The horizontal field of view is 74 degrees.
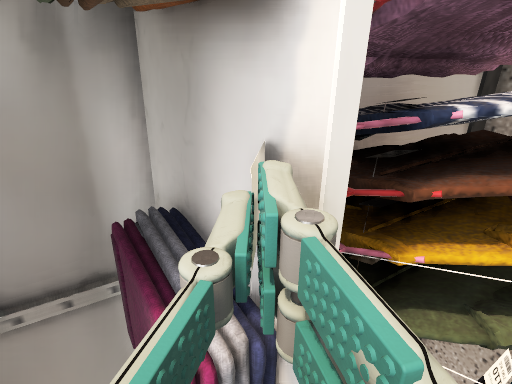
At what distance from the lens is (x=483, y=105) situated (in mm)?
228

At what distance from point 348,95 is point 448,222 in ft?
0.818

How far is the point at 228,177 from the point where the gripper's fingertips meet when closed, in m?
0.116

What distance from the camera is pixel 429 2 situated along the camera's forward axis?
23.8 cm

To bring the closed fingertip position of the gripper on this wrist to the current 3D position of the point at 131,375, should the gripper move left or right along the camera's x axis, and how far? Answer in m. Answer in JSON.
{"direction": "left", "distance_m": 0.022}

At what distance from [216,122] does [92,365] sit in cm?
47.2

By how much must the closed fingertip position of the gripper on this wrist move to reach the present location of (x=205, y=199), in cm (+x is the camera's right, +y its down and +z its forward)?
(-4.3, -0.8, 16.0)

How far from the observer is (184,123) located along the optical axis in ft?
0.973

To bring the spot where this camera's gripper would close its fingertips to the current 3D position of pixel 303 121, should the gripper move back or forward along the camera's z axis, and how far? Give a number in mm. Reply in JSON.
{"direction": "forward", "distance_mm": 29}

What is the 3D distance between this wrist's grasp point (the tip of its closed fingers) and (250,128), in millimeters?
89

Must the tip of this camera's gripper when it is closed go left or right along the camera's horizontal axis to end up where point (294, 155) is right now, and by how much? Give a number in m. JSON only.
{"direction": "right", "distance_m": 0.019}

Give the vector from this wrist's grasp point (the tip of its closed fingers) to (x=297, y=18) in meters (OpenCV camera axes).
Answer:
(0.018, -0.090, 0.018)

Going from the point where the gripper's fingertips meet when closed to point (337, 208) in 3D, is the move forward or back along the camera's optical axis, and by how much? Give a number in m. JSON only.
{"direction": "forward", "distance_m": 0.037}

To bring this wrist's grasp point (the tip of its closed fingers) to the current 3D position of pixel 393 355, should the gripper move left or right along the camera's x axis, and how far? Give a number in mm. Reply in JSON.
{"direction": "right", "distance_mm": 20}

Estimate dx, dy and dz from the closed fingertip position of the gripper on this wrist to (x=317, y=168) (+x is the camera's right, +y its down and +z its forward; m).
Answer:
(0.029, -0.025, 0.027)

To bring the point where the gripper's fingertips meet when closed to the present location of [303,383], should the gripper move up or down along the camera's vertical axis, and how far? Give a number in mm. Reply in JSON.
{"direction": "down", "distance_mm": 37}

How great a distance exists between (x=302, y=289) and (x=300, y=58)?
109 mm

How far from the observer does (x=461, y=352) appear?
41.59 inches

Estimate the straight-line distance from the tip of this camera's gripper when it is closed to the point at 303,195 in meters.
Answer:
0.048

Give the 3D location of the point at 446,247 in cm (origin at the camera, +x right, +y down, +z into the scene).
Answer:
(16.1, 4.7, 28.4)
